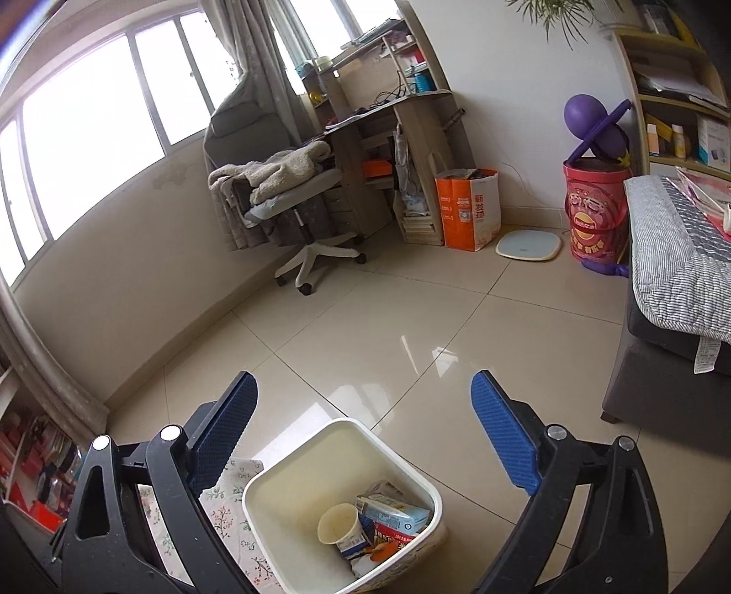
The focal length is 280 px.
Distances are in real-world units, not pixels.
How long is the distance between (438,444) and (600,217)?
83.4 cm

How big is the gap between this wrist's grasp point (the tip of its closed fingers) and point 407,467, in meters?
0.23

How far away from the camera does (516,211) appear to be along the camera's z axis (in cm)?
114.3

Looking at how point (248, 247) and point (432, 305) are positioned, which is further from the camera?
point (248, 247)

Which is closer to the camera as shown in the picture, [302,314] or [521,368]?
[521,368]

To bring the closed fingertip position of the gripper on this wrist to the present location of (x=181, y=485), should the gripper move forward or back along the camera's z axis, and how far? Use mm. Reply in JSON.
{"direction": "back", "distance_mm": 83}

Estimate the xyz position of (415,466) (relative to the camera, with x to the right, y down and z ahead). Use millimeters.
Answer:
(106, 362, 525)

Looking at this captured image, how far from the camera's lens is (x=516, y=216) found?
1.16 m

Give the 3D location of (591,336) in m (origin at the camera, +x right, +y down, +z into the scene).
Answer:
(0.606, 0.100, 0.574)

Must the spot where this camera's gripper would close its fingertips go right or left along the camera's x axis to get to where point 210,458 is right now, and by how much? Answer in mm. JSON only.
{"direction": "left", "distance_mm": 50}

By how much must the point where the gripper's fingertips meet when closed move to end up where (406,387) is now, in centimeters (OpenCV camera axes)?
(10.6, 19.8, 59.1)

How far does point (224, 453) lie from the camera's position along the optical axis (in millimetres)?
76

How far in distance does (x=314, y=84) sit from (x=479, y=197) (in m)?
1.47

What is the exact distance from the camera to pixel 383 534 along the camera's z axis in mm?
343

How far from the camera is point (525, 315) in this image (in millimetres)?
747

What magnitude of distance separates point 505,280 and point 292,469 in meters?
0.88

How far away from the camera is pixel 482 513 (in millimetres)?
380

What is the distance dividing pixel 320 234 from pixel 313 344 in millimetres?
892

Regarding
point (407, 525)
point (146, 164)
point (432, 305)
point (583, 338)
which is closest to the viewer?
point (407, 525)

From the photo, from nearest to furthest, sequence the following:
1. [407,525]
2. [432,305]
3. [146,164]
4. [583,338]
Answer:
[407,525]
[583,338]
[432,305]
[146,164]

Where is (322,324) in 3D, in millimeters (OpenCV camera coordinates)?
(-174, 101, 1121)

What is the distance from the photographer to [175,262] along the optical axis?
1.37m

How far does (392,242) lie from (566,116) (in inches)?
43.77

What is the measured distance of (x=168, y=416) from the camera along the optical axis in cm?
96.3

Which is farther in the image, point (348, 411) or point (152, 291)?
point (152, 291)

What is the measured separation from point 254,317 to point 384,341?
0.83 meters

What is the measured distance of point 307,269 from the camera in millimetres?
1439
